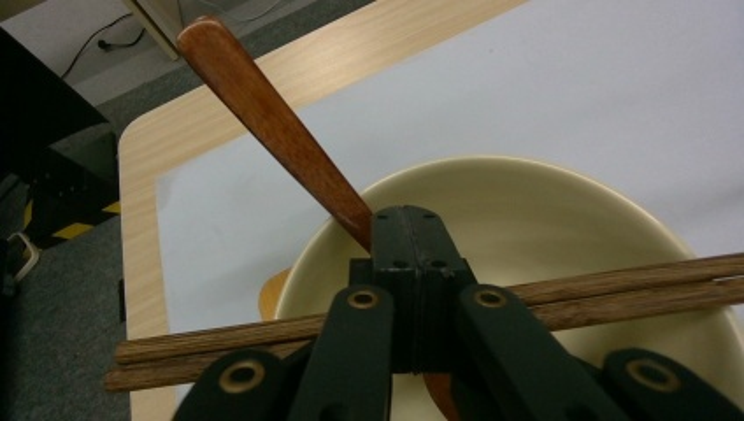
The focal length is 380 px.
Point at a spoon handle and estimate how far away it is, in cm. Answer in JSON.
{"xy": [220, 62], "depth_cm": 11.7}
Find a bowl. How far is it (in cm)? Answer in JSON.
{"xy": [541, 225], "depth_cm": 13.3}
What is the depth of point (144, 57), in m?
1.489
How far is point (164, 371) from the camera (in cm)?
8.4
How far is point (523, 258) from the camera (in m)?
0.147
